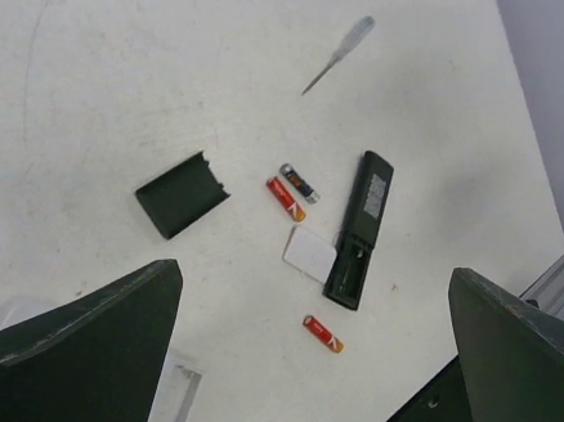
### Looking at this frame, how far are the fingertips from the red battery at pixel 273,183 (cm)? Answer in a sentence.
The fingertips are 27.1 centimeters from the red battery at pixel 273,183.

